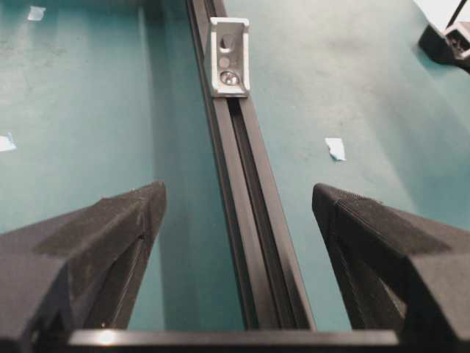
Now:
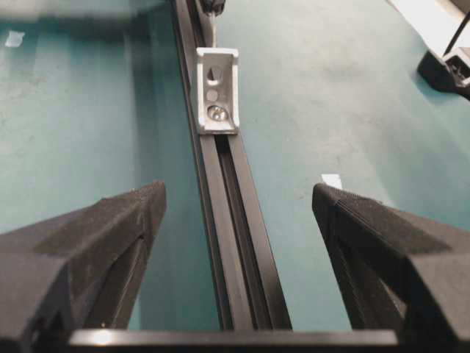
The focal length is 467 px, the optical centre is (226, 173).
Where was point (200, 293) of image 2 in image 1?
[214, 240]
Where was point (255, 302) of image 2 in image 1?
[265, 241]
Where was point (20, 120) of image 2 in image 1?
[45, 87]
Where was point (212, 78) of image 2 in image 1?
[224, 46]
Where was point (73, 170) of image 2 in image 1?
[96, 132]
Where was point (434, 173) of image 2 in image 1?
[431, 138]
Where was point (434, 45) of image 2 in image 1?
[435, 20]
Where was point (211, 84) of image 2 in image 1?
[224, 51]
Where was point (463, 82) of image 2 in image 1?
[462, 55]
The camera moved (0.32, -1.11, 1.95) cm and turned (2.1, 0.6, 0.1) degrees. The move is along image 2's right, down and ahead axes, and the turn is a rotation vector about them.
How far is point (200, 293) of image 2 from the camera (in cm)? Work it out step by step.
Match in image 1: (214, 240)
Lens distortion: small
With the camera's turn undone = (214, 240) rotated by (-2.1, -0.6, -0.1) degrees = (209, 258)
Parallax in y = 258 - 293 = -35 px
Pixels from centre = 258 - 173 = 85 px
Depth = (focal length * move down - pixels from centre * move ahead) / parallax = (467 * (-1.11) - 85 * 1.95) / (-35) = (-518.37 - 165.75) / (-35) = -684.12 / (-35) = 19.5 cm
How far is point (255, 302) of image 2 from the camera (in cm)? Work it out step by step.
Match in image 1: (265, 241)
Lens distortion: small
With the camera's turn undone = (265, 241) rotated by (-2.1, -0.6, -0.1) degrees = (260, 258)
Parallax in y = 258 - 302 = -44 px
Pixels from centre = 258 - 173 = 85 px
Depth = (focal length * move down - pixels from centre * move ahead) / parallax = (467 * (-1.11) - 85 * 1.95) / (-44) = (-518.37 - 165.75) / (-44) = -684.12 / (-44) = 15.5 cm
